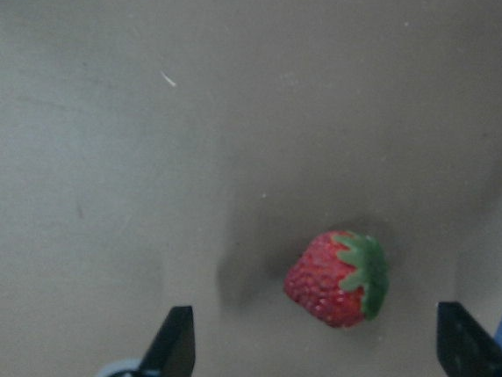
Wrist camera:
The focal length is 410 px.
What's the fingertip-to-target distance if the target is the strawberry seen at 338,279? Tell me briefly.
Right now, the strawberry seen at 338,279 is 0.040 m from the gripper tips.

